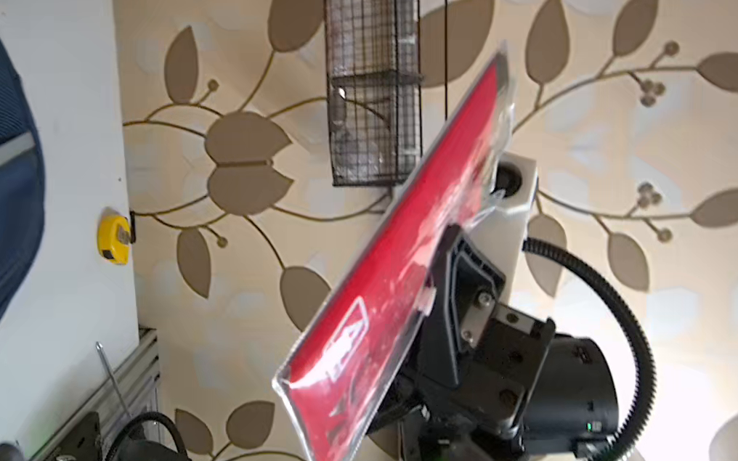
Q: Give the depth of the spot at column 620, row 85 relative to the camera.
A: 0.731 metres, roughly.
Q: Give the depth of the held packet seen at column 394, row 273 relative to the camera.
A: 0.185 metres, roughly.
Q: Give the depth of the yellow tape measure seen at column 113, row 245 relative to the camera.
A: 0.574 metres, roughly.
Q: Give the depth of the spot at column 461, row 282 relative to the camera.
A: 0.289 metres, roughly.
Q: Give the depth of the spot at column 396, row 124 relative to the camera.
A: 0.633 metres, roughly.
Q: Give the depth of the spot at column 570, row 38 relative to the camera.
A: 0.716 metres, roughly.
